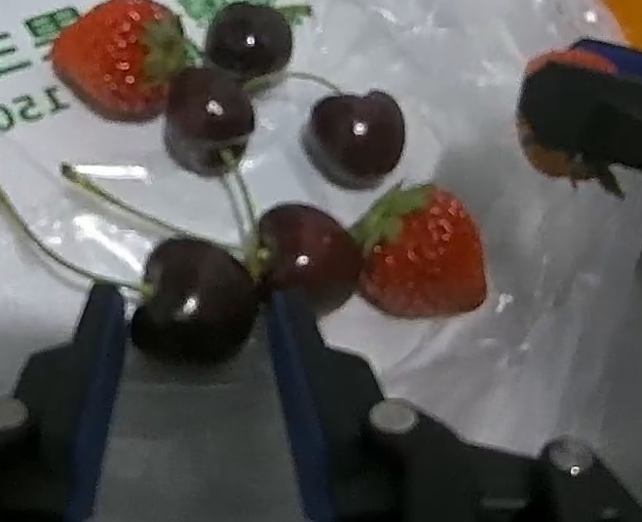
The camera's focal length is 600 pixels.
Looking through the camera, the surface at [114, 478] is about 11.5 cm away.
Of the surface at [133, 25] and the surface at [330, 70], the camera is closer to the surface at [133, 25].
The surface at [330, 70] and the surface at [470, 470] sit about 15.6 cm from each other.
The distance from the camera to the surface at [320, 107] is 16.7 cm.
